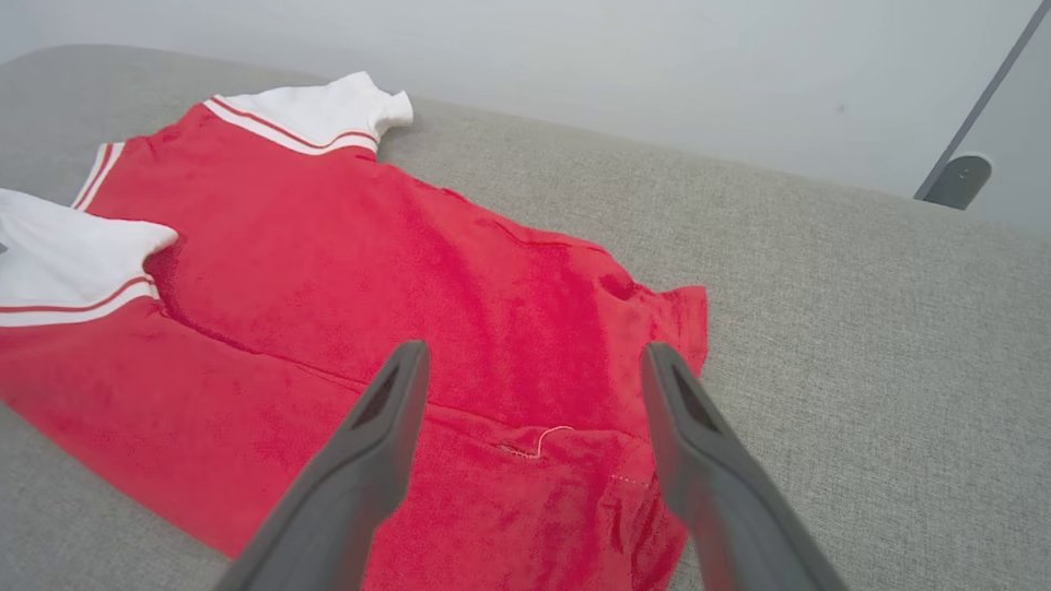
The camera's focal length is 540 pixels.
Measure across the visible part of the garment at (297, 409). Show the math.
Physical size ≈ 21.0 cm
Endpoints: (218, 550), (426, 183)
Size in the image = √((426 - 218)² + (550 - 183)²) = 422 px
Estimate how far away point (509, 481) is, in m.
0.23
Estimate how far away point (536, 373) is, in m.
0.26
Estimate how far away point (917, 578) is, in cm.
21.3
